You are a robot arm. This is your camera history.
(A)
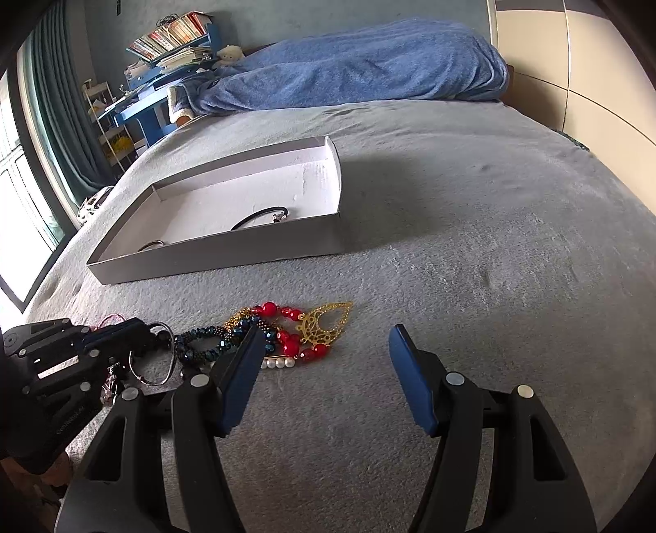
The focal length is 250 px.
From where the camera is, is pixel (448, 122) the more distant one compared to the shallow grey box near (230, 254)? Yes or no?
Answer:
Yes
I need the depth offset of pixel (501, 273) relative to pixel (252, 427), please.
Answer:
~45 mm
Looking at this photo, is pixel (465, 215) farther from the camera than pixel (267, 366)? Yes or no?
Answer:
Yes
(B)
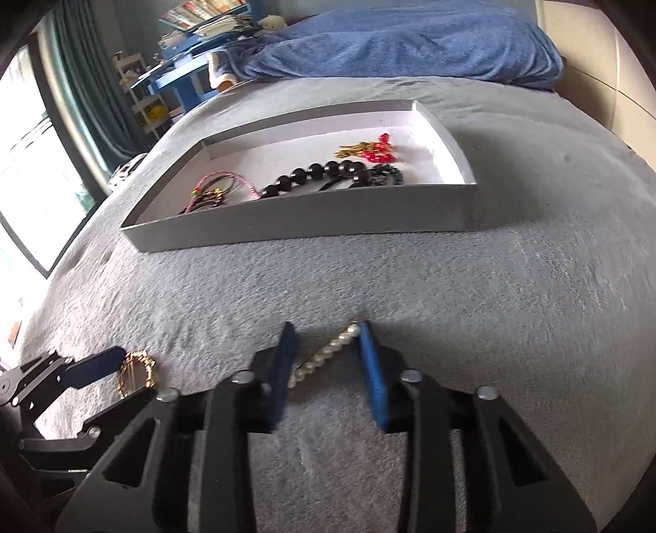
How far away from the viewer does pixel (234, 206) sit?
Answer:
~148 mm
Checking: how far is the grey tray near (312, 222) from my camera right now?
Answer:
~154 mm
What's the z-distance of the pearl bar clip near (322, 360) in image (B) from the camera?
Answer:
~110 mm
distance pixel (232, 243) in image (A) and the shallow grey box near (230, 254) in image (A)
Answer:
~13 mm
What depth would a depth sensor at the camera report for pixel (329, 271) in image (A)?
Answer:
~184 mm
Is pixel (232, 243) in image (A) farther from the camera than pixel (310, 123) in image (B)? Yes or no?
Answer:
No
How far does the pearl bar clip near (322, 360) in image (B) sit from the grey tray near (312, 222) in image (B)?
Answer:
~84 mm
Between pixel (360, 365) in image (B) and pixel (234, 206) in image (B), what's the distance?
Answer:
~117 mm
